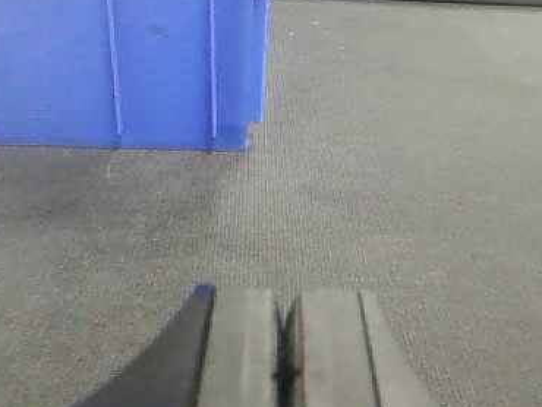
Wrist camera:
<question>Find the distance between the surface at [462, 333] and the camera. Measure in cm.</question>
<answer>The surface at [462, 333] sits about 34.0 cm away.</answer>
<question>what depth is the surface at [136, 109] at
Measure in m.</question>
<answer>0.496 m from the camera.</answer>
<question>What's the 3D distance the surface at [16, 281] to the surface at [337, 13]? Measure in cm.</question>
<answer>Estimated: 68.7 cm.</answer>
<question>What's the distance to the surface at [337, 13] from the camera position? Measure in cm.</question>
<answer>That's 94.4 cm.</answer>
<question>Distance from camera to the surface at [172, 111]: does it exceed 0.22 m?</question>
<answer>Yes.</answer>
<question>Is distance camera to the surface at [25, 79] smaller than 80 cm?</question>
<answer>Yes.</answer>
